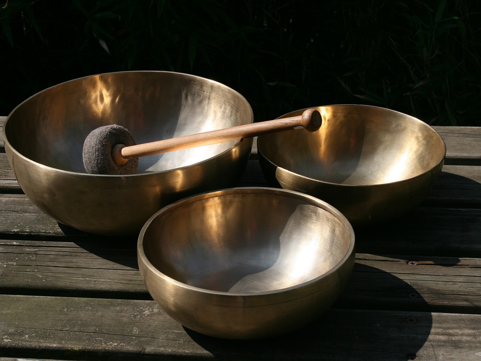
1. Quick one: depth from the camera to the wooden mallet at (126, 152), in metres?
The depth is 0.99 m.
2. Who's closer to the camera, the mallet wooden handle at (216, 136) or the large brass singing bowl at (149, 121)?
Going with the mallet wooden handle.
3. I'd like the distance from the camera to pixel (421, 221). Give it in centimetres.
Close to 99 cm.
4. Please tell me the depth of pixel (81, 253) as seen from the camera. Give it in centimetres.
Pixel (81, 253) sits about 95 cm away.
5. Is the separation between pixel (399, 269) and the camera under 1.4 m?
yes
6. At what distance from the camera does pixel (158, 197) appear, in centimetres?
It's roughly 90 cm from the lens.
